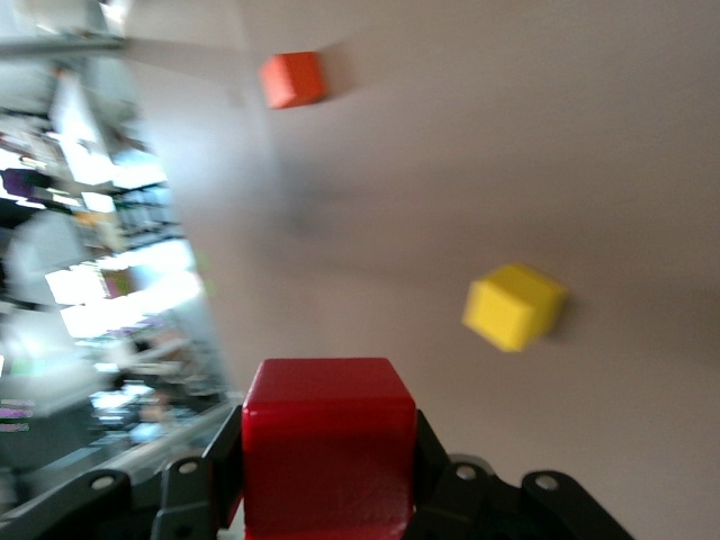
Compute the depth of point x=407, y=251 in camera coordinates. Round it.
49 cm.

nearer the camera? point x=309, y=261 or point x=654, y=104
Point x=654, y=104.

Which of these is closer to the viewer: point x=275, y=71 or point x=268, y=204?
Point x=275, y=71.

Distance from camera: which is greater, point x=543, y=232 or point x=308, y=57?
Point x=308, y=57.

